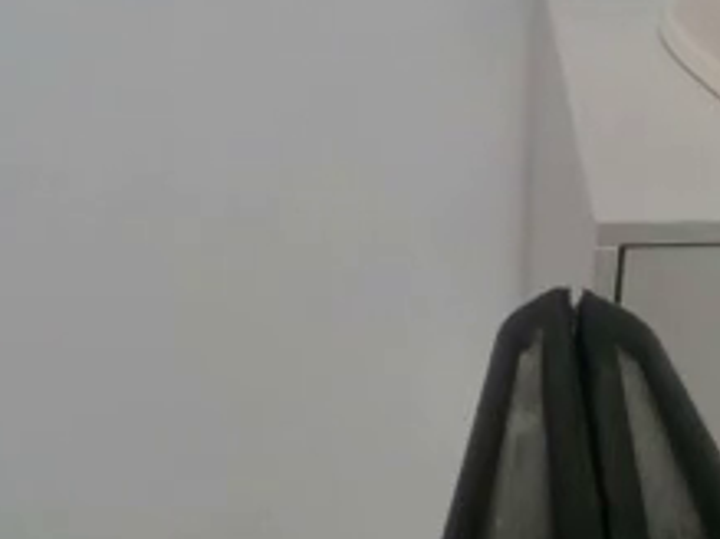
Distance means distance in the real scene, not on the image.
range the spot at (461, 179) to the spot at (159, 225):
16.7cm
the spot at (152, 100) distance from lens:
56.5cm
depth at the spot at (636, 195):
32.3cm
